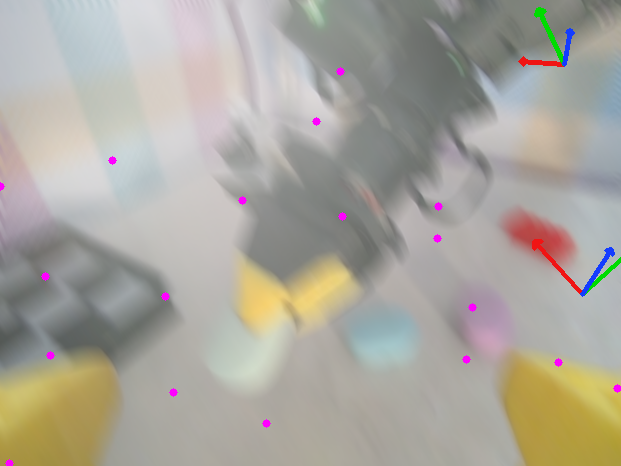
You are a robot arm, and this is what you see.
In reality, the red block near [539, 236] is 0.04 m wide.
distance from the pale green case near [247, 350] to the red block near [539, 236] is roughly 0.37 m
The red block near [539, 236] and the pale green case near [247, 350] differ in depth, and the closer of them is the pale green case.
